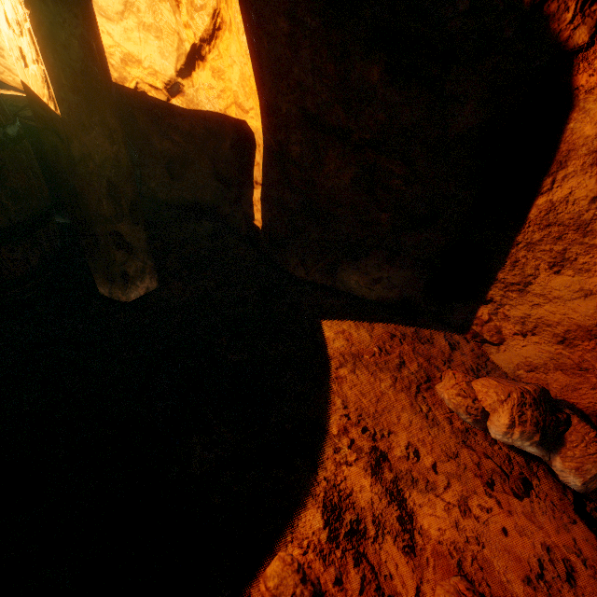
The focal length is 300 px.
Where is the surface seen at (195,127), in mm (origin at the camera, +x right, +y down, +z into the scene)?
(-689, -1144, 1994)

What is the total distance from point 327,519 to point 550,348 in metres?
1.18

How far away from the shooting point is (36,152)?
1.54 m

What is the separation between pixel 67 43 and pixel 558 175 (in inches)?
70.4

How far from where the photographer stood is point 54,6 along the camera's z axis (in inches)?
37.7

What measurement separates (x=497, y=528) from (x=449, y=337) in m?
0.87

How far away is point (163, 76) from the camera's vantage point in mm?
1854

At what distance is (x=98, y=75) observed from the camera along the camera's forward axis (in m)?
1.12

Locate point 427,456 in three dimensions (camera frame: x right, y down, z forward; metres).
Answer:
(0.50, 0.61, 1.16)

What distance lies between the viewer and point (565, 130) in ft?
3.32

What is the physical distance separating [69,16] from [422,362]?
1.94 m

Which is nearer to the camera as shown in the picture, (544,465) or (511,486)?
(511,486)

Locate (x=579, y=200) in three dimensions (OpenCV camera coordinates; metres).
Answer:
(1.00, -0.35, 1.06)

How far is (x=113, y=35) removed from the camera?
1718 millimetres

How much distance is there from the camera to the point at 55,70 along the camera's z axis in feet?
3.39

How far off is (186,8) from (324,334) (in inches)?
71.5

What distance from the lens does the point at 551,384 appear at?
1350 mm

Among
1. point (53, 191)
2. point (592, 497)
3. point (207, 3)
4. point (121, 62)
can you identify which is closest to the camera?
point (592, 497)

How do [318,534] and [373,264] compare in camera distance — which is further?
[373,264]

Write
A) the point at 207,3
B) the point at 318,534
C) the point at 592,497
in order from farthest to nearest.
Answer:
the point at 207,3
the point at 592,497
the point at 318,534

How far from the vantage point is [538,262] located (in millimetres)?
1236

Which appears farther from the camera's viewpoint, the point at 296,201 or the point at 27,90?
the point at 296,201

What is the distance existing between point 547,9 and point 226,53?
137 cm
